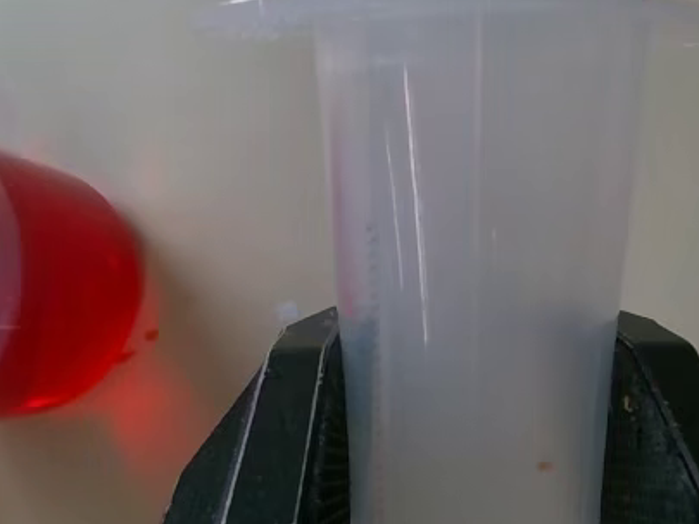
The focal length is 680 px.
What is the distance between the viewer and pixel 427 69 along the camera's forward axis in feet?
0.218

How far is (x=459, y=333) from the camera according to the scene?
7.1 cm

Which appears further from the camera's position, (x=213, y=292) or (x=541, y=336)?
(x=213, y=292)

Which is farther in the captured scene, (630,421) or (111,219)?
(111,219)

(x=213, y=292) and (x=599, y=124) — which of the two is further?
(x=213, y=292)

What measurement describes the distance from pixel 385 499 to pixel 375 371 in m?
0.015

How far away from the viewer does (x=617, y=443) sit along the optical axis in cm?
7.4

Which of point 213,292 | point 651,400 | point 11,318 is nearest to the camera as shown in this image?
point 651,400

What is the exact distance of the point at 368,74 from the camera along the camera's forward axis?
2.78 inches

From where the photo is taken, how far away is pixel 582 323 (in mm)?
71

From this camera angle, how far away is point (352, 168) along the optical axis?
0.247 ft

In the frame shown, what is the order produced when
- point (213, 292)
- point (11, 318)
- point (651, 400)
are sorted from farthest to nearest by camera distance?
1. point (213, 292)
2. point (11, 318)
3. point (651, 400)

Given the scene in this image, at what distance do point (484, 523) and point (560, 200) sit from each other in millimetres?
36

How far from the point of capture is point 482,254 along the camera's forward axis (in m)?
0.068

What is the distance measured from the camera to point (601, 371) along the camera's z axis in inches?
2.89

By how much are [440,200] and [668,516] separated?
0.037m

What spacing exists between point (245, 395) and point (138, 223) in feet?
0.426

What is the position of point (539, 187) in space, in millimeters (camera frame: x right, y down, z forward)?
(19, -8, 67)

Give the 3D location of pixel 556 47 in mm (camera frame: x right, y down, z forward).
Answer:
(20, -21, 65)

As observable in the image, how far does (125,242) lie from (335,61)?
0.415 feet

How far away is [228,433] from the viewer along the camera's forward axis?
0.066m

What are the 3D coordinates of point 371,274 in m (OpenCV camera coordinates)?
(0.003, 0.001, 0.076)
